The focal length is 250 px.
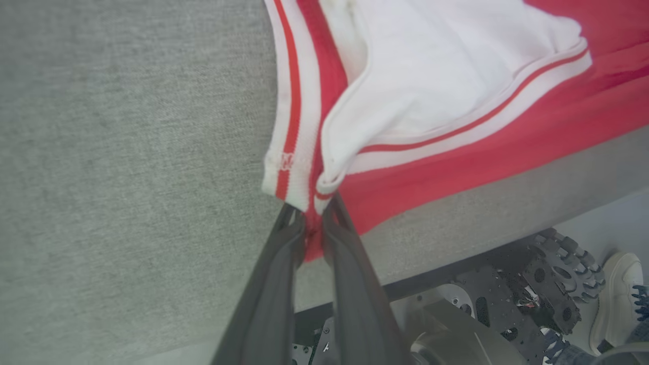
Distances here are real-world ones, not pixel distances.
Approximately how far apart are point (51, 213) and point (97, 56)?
2.86 inches

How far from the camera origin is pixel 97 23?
102 millimetres

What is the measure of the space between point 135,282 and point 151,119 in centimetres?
8.1

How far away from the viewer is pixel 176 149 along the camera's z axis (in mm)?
112

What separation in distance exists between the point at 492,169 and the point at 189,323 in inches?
7.76

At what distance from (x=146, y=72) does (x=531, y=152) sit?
0.711 feet

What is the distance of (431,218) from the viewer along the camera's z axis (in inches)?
6.43

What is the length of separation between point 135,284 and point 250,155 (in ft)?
0.28

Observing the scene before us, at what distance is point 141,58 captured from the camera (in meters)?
0.11

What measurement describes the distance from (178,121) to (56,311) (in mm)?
114

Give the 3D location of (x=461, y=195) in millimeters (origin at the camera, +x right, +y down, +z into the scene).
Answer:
(91, 15, 164)

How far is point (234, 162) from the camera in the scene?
11.9 centimetres

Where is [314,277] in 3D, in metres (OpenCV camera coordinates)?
(-0.005, 0.059, 0.140)

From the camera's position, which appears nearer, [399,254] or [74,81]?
[74,81]

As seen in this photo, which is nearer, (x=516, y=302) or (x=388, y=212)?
(x=388, y=212)

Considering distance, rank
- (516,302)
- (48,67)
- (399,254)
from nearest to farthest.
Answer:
(48,67) → (399,254) → (516,302)

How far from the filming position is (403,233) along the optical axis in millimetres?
160

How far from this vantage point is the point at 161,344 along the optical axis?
0.13 m

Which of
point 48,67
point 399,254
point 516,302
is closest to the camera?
point 48,67

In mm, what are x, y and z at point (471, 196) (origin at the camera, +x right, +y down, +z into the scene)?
(100, 16, 166)

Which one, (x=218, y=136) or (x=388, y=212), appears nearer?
(x=218, y=136)

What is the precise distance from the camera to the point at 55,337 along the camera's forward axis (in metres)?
0.12

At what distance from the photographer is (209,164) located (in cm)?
11.6
